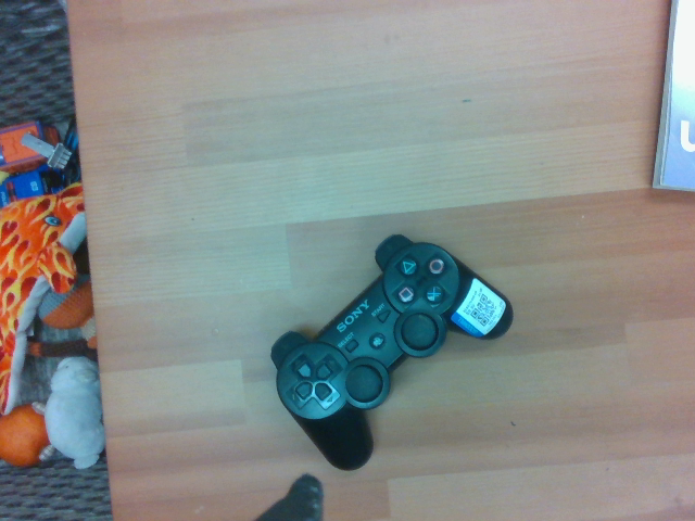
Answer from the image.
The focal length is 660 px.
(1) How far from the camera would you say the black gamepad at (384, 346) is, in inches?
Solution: 15.4 in
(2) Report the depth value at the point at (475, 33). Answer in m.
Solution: 0.434 m
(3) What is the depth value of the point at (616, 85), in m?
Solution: 0.431 m
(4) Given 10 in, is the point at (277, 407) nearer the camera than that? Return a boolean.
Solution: false
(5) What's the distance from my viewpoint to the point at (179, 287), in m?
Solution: 0.435 m
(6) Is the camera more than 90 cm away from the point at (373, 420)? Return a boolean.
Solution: false
